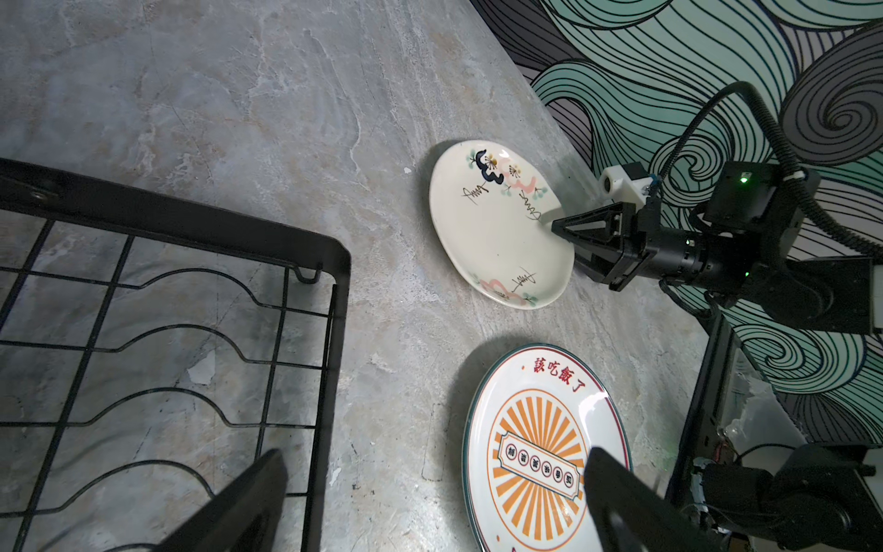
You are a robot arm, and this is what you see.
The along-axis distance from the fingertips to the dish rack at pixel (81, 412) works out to 2in.
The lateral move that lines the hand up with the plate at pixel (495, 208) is 3in right.
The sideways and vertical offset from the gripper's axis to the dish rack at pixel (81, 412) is 8in left and 2in down.
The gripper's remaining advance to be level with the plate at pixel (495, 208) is 12in.
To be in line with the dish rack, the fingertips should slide 8in left.
